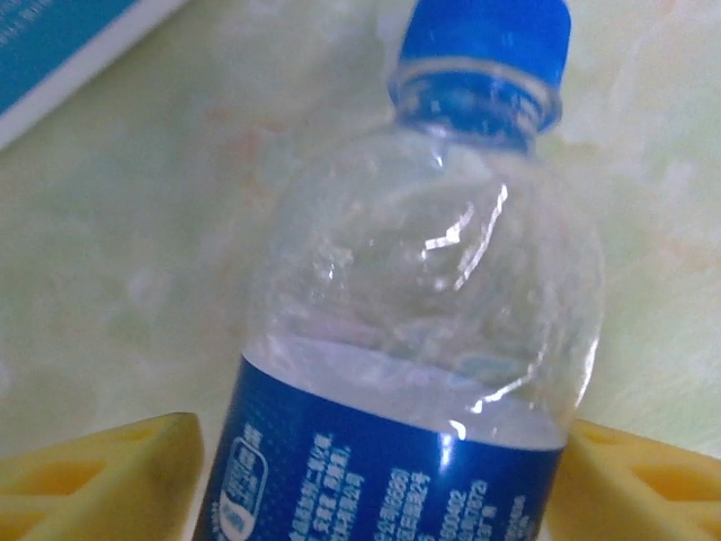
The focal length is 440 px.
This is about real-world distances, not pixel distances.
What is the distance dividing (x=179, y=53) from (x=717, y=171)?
0.14 metres

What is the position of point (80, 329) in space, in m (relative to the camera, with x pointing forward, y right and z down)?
(0.128, -0.082, 0.017)

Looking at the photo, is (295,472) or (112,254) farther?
(112,254)

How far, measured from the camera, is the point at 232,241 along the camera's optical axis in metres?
0.12

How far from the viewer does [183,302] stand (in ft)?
0.40

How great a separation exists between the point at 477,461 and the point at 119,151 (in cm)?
12.4

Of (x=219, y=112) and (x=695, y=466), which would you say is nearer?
(x=695, y=466)

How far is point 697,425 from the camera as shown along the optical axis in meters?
0.10

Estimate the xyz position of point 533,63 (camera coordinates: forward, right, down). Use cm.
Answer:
(7.9, 3.1, -3.7)

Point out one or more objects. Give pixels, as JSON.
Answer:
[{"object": "clear bottle", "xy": [427, 338]}]

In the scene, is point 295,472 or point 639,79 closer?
point 295,472

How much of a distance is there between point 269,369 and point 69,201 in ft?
0.35

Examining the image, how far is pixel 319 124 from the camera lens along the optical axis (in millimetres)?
114

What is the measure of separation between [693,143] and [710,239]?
0.02m

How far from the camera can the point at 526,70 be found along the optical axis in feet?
0.26

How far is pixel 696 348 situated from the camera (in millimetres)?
95

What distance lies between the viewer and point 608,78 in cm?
10.0

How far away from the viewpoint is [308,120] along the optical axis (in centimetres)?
11.5
